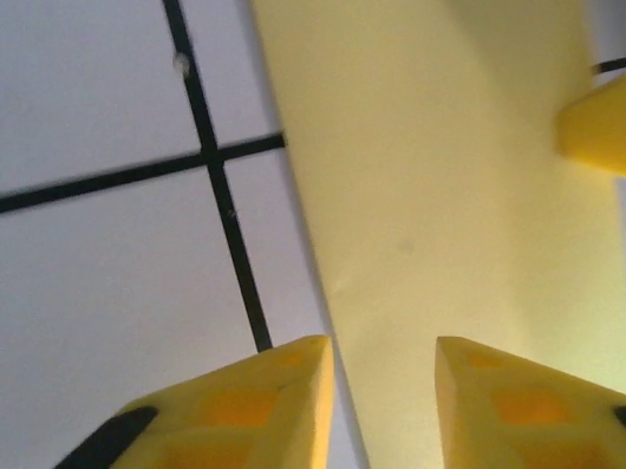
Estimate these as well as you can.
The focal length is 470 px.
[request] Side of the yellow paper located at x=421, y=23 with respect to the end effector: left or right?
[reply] Right.
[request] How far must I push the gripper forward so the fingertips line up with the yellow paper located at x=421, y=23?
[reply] 0.074 meters.
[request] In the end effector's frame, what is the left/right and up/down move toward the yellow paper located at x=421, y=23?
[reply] Right by 0.011 meters and up by 0.055 meters.
